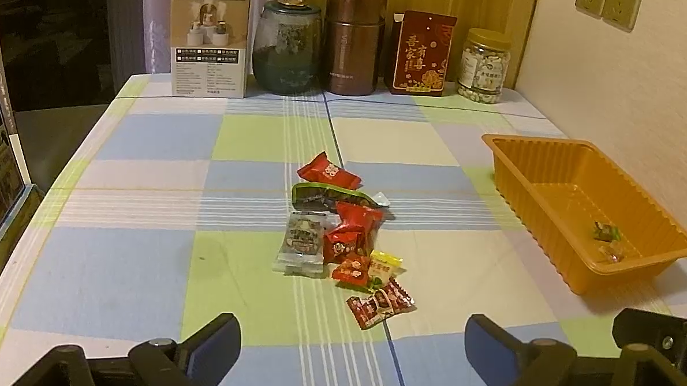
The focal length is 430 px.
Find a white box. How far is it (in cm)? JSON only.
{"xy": [209, 18], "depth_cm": 62.7}
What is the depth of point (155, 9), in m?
1.395
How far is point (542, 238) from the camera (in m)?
0.469
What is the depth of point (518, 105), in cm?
86.0
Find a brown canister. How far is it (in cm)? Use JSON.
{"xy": [353, 18], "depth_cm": 70.7}
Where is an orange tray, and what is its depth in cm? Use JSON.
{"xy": [559, 185], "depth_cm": 60.4}
